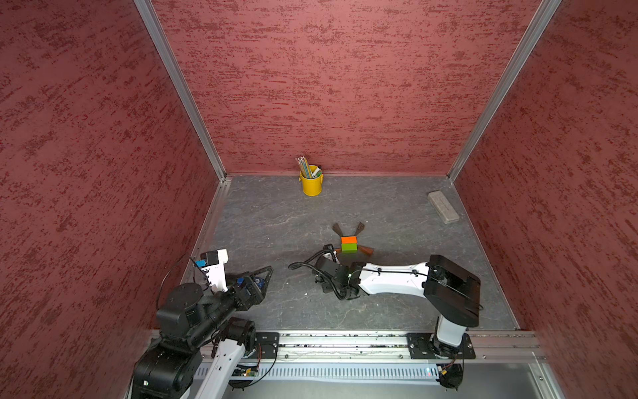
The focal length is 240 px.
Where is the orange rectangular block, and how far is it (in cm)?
(345, 239), 97.2 cm
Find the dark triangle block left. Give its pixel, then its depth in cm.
(336, 227), 101.3 cm
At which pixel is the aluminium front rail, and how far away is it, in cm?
(293, 346), 76.5 cm
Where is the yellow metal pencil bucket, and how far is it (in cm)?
(312, 187), 111.9 cm
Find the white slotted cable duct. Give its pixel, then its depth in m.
(426, 370), 0.720 m
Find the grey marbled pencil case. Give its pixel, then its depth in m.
(440, 203), 1.086 m
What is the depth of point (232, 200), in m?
1.14
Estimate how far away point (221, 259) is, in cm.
52.9
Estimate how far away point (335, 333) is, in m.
0.79
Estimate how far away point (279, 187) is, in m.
1.19
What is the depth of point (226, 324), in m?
0.68
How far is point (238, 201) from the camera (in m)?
1.13
